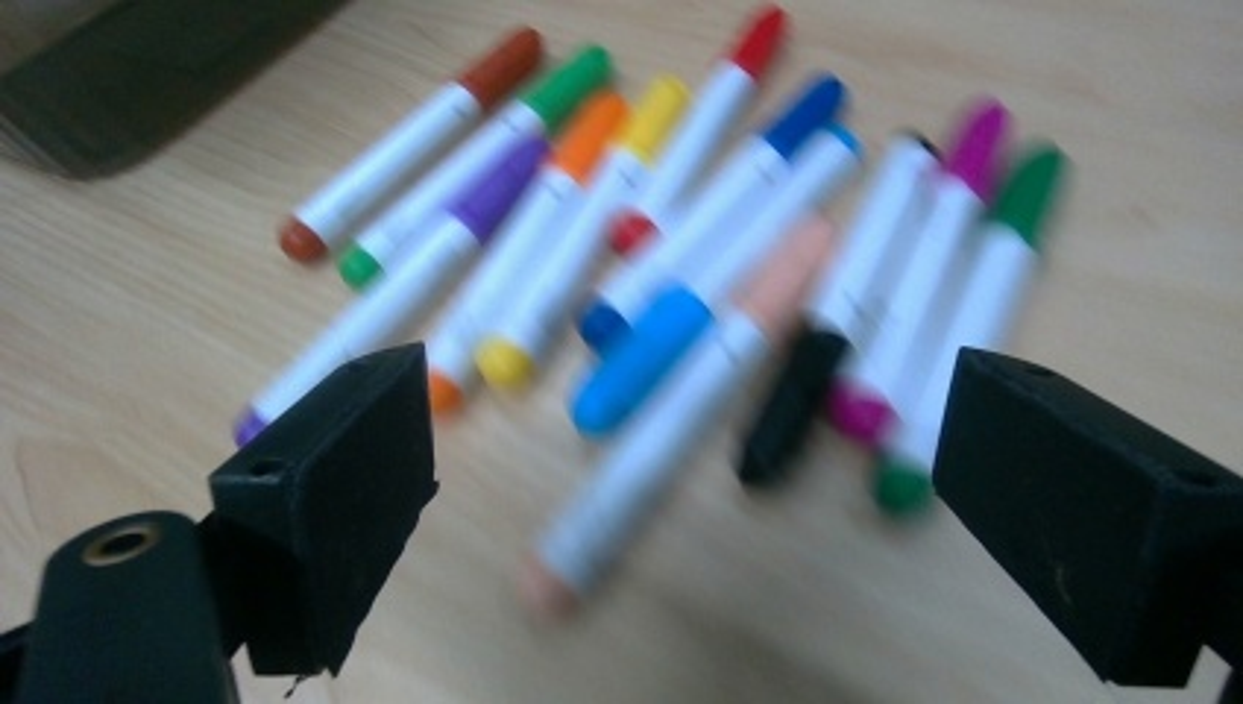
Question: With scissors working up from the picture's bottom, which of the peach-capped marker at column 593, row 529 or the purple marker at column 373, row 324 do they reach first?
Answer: The peach-capped marker.

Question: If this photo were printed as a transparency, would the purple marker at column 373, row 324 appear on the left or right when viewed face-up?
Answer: Left.

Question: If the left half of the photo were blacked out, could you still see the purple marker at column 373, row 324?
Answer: No.

